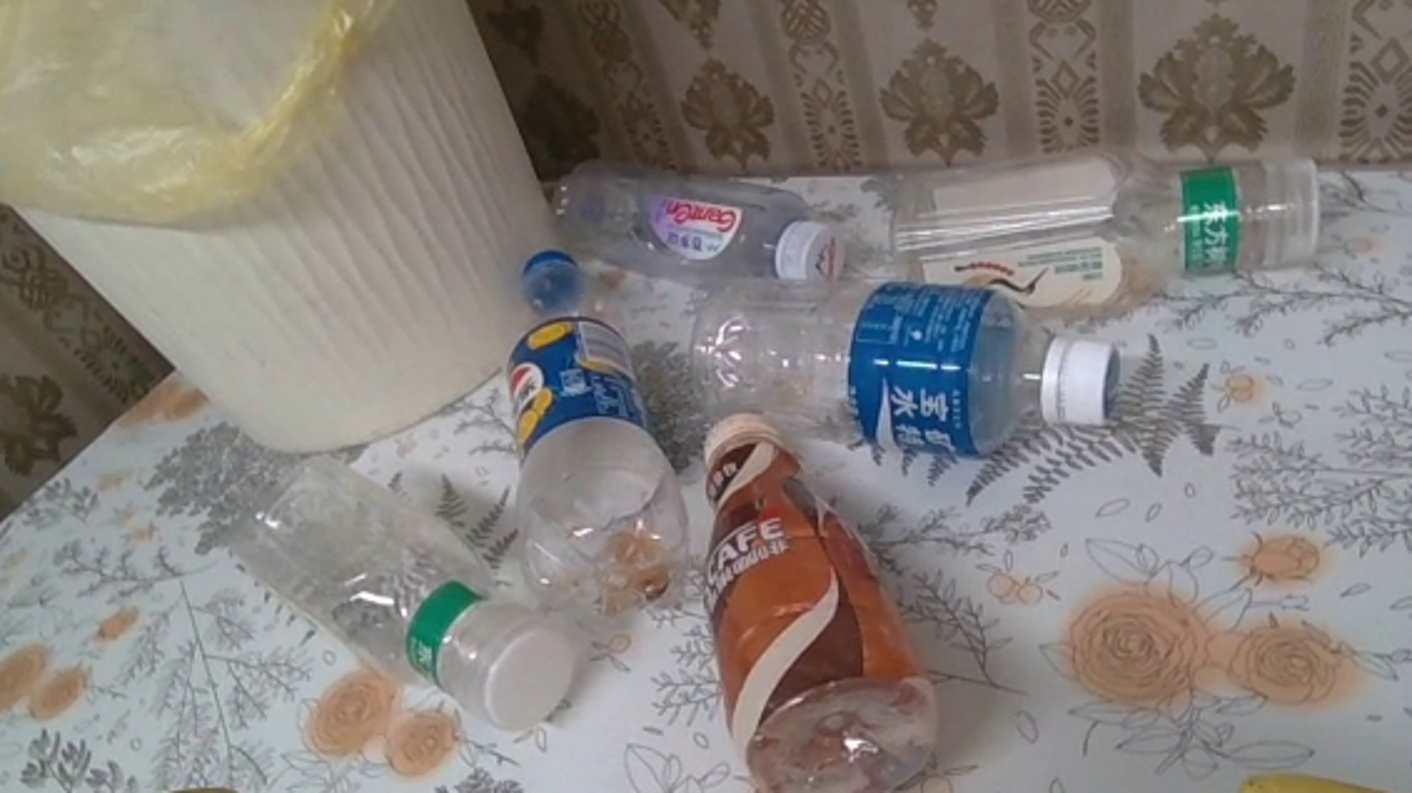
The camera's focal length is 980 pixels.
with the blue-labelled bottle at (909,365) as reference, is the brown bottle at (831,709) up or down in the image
Down.

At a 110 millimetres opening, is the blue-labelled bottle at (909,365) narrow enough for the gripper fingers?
Yes.

